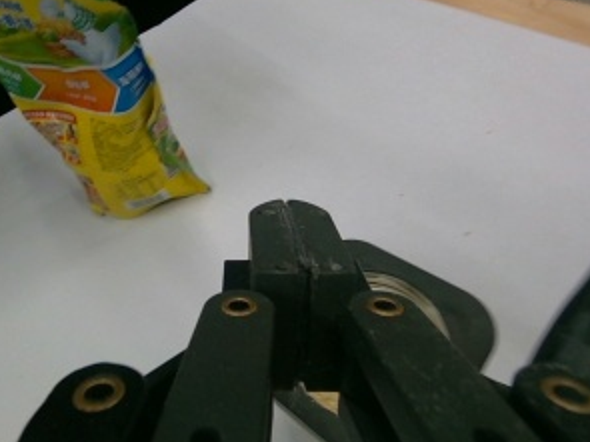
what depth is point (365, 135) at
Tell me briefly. Maybe 34.0cm.
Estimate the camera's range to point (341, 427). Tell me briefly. 14.5cm or so.
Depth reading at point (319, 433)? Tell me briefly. Point (319, 433) sits about 14.5cm away.
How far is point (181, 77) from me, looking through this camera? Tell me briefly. Roughly 43.9cm.
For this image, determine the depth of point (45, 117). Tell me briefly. I'd say 27.2cm.
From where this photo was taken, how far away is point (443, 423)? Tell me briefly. Roughly 5.2cm.
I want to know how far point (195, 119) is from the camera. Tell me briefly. Point (195, 119) sits about 39.1cm away.
